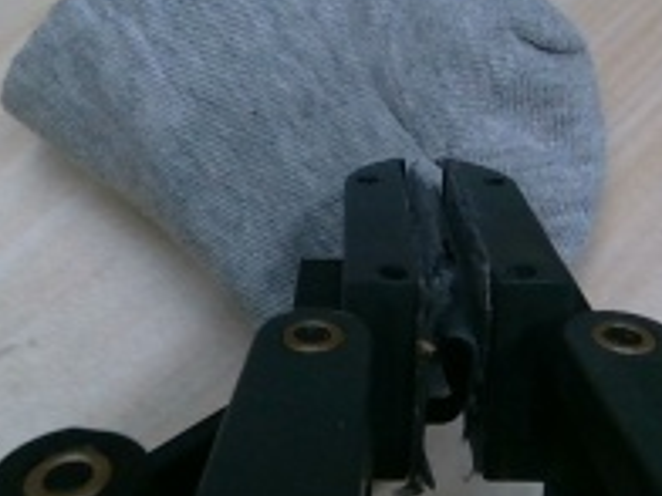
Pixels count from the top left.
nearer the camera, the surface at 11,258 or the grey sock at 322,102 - The grey sock at 322,102
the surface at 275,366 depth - 7 centimetres
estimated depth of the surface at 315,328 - 7 centimetres
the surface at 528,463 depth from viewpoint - 8 centimetres
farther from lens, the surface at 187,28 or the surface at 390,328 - The surface at 187,28
